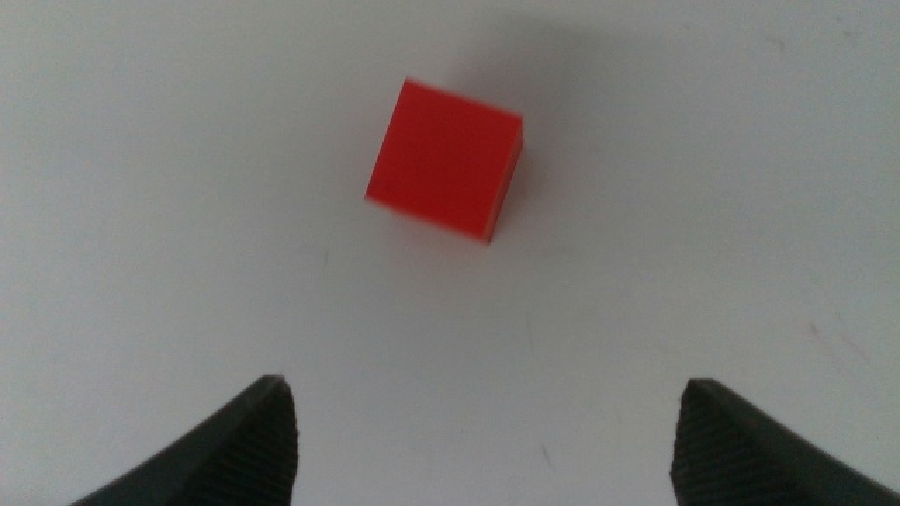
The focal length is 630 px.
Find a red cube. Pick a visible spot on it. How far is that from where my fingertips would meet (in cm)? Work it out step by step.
Where the fingertips would meet: at (480, 427), depth ≈ 11.9 cm
Red cube: at (452, 146), depth ≈ 25.4 cm
Forward = object depth − fingertip depth = 25.4 − 11.9 = 13.5 cm
Right of the fingertips ≈ -0.3 cm
Down from the fingertips ≈ -7.6 cm
Straight-line distance = √(forward² + right² + down²) = √(13.5² + (-0.3)² + (-7.6)²) = 15.5 cm
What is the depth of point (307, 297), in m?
0.306
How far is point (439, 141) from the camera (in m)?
0.254
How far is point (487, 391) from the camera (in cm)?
29.3
